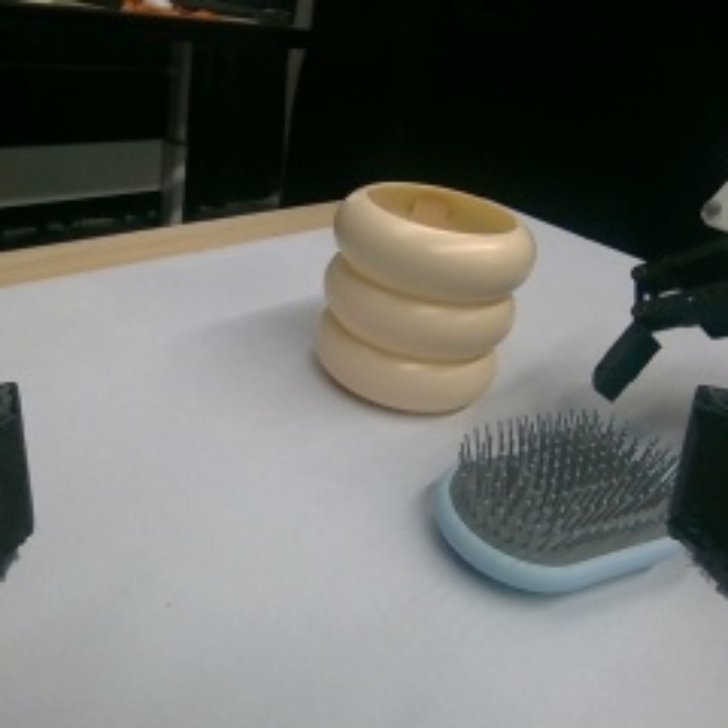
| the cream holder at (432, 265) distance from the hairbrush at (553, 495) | 11.2 centimeters |
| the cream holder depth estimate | 30.0 centimeters |
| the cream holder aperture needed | 9.5 centimeters |
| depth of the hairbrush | 26.3 centimeters |
